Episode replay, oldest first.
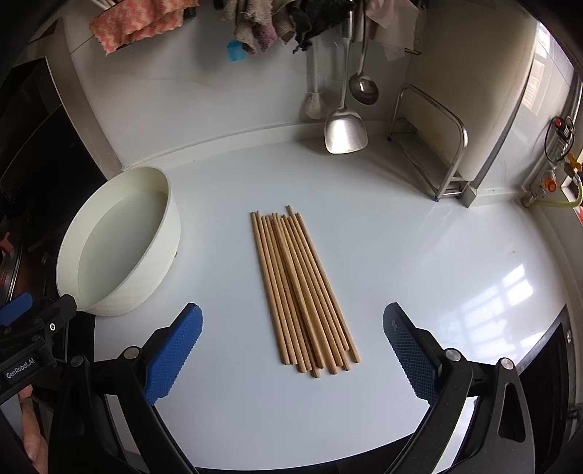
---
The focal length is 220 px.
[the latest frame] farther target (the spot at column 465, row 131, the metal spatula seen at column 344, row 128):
The metal spatula seen at column 344, row 128.
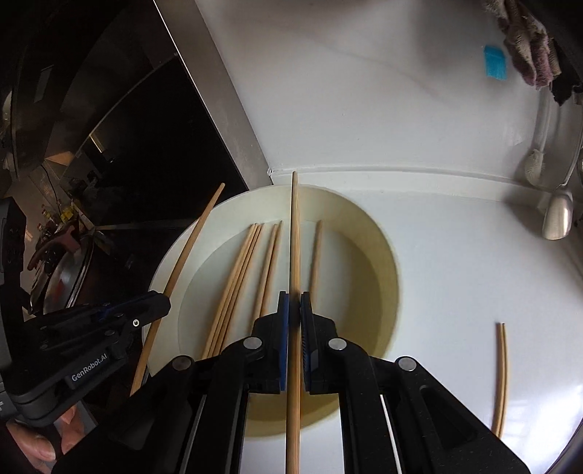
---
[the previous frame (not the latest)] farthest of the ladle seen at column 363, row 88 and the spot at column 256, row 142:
The spot at column 256, row 142.
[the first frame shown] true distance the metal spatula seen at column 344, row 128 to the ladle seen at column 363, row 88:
9.4 cm.
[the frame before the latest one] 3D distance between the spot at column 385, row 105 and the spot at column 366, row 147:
12.5 cm.
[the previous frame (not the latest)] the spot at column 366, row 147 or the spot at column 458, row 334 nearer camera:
The spot at column 458, row 334.
